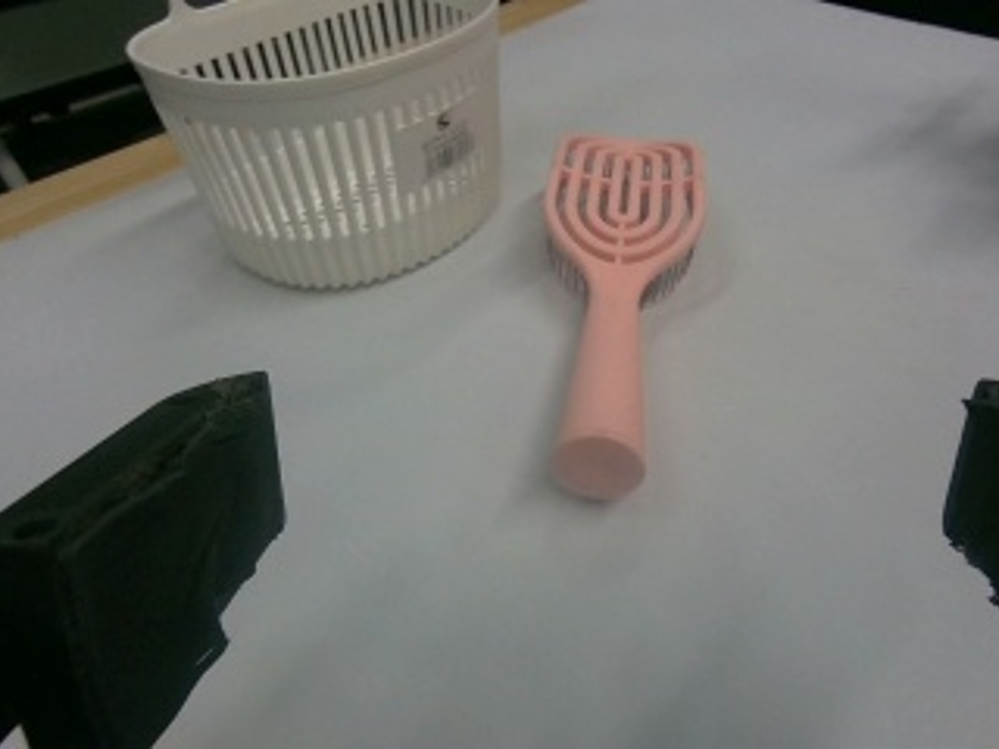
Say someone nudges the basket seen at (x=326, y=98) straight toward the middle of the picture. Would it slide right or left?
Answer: right
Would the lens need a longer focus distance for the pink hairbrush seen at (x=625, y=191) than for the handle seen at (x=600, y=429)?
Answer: yes
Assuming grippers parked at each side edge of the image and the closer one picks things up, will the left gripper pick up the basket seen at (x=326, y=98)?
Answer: yes
